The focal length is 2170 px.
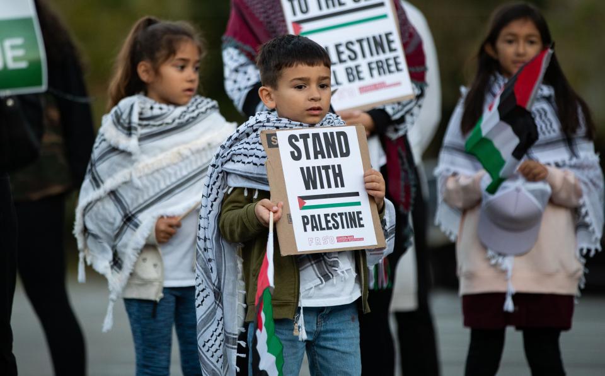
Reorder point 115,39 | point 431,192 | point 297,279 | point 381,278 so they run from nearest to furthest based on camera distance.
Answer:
point 297,279
point 381,278
point 431,192
point 115,39

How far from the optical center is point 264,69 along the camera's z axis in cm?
784

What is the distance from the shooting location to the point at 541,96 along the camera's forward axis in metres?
10.3

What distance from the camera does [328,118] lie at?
8000 mm

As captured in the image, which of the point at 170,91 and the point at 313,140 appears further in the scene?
the point at 170,91

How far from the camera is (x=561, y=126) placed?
10.2m

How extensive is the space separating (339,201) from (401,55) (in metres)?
2.03

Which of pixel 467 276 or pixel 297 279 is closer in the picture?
pixel 297 279

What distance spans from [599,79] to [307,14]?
21772 millimetres

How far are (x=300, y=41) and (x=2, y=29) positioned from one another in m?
2.00

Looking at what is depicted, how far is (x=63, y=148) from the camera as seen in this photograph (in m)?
11.4

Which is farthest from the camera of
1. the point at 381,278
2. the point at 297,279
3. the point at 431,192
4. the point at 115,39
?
the point at 115,39

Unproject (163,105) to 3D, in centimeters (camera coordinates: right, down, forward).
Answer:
(-61, -36, 957)

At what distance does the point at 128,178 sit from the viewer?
9.48m

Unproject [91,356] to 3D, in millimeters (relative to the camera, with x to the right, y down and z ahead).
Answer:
(-1492, 1193, 15383)

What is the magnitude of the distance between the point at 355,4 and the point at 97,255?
1.60m

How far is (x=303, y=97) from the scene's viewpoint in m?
7.65

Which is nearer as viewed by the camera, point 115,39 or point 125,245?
point 125,245

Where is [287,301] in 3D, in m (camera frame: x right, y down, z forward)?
(-0.05, 0.39, 7.54)

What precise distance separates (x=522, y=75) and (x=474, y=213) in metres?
1.15

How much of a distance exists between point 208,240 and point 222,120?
6.44 ft

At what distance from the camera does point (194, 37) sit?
9.84 meters

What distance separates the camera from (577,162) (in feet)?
33.6
